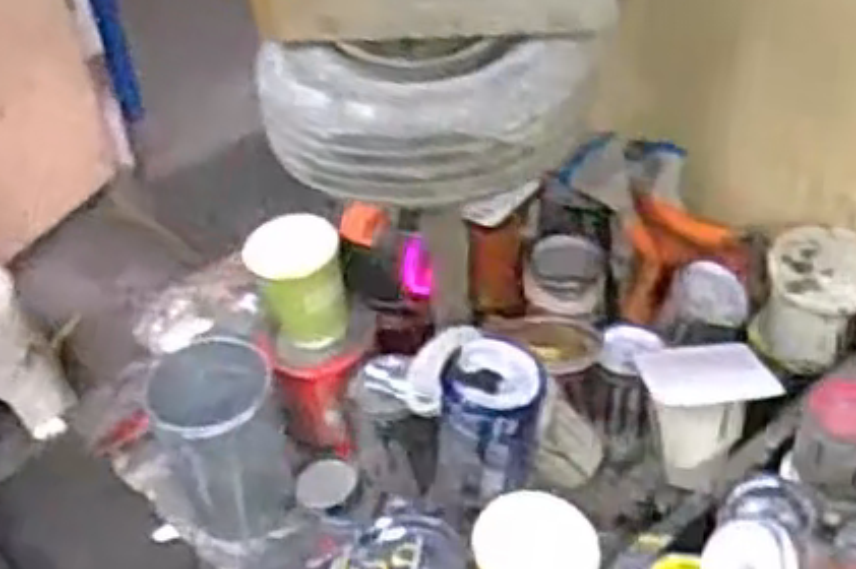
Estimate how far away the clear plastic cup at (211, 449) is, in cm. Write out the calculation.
Opposite edges: (195, 339), (247, 540)
Real size ≈ 17.5 cm
Apparent size = √((247 − 195)² + (540 − 339)²) = 208 px
Focal length ≈ 1320 px
Distance = focal length × real size ÷ apparent size = 1320 × 17.5 ÷ 208 = 111.1 cm
